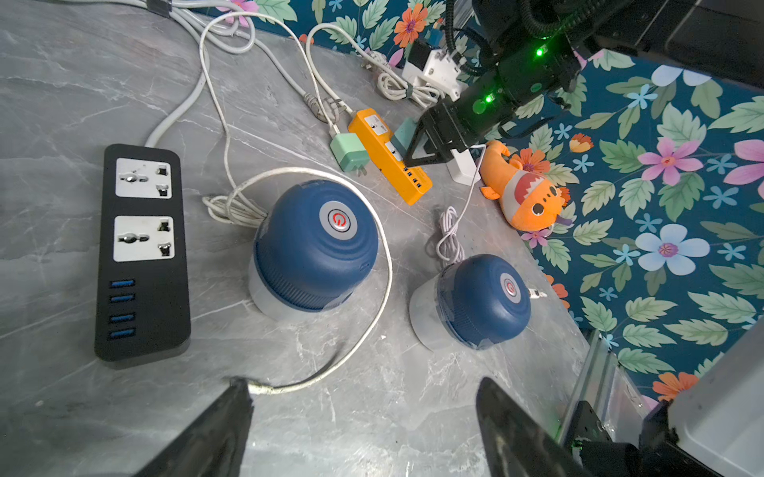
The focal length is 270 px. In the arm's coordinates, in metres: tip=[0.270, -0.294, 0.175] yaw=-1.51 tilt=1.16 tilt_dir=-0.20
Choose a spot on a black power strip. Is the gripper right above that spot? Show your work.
Black power strip: at (142, 253)
Going straight down, the gripper lands at: (263, 420)
Offset right in the image ≈ -0.112 m
Offset up in the image ≈ 0.089 m
Image right, in the arm's axes = (cos(yaw), sin(yaw)) = (cos(-1.51), sin(-1.51)) = (0.061, -0.998)
Image up, in the arm's axes = (-sin(yaw), cos(yaw)) = (0.998, 0.061)
Move = offset right · image right + offset up · image up = -0.112 · (0.061, -0.998) + 0.089 · (0.998, 0.061) = (0.082, 0.117) m
New position = tip + move = (0.270, -0.294) + (0.082, 0.117) = (0.352, -0.177) m
Distance to move = √(0.082² + 0.117²) = 0.143 m
Lined up (within 0.02 m)? 0.143 ≥ 0.02, so no
